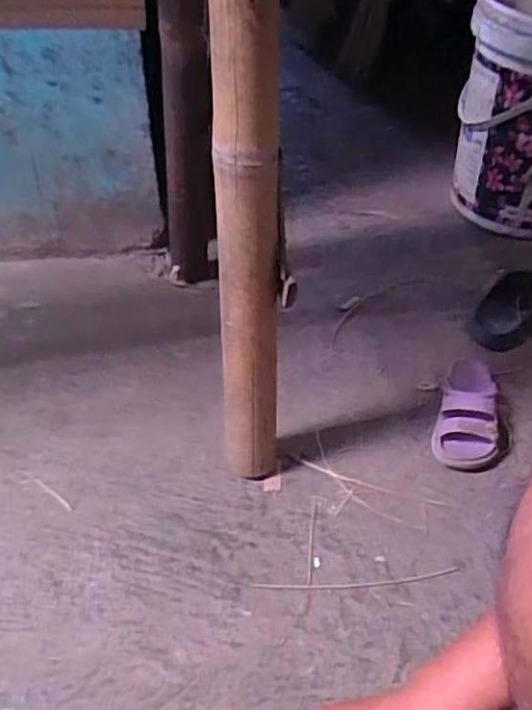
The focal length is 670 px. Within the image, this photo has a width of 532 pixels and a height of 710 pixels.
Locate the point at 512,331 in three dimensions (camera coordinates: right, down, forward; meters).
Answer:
(0.393, -0.037, 1.033)

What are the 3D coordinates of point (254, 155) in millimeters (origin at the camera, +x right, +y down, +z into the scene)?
(-8, -167, 573)

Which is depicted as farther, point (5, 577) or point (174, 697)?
point (5, 577)

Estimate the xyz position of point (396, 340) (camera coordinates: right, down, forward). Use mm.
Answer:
(207, -23, 1036)

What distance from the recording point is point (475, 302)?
112.0cm

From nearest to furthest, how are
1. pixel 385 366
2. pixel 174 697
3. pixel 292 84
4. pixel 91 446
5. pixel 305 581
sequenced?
pixel 174 697 → pixel 305 581 → pixel 91 446 → pixel 385 366 → pixel 292 84

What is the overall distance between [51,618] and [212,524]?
19.2 centimetres

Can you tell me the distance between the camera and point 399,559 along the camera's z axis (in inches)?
29.10

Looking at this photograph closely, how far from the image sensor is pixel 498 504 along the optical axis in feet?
2.609

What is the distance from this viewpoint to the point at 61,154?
1.015 meters

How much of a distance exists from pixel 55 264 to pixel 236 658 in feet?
2.325

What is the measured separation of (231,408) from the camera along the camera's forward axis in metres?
0.754

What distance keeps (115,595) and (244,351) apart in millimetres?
294

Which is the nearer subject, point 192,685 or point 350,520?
point 192,685

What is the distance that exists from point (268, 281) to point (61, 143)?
514 mm

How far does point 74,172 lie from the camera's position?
1.038m

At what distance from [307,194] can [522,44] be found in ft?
1.519

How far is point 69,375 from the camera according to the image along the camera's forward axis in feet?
3.124

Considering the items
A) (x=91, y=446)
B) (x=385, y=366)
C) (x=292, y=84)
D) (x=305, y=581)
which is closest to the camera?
(x=305, y=581)

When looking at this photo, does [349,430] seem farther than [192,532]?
Yes

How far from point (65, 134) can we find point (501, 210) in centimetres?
76.8

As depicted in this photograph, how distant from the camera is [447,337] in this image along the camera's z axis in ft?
3.399

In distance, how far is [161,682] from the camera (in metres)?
0.644
